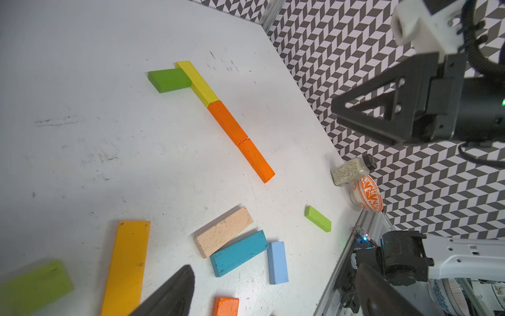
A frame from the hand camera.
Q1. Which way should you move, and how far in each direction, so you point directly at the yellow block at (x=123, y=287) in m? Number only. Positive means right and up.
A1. -0.144, -0.093

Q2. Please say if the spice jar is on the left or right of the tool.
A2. right

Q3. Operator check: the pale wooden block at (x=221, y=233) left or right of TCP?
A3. left

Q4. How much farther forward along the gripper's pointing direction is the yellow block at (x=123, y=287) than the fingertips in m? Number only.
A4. 0.045

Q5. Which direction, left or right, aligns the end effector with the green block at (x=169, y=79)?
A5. left

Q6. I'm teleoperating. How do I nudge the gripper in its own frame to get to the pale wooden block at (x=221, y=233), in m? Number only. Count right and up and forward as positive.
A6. -0.064, -0.109, 0.127

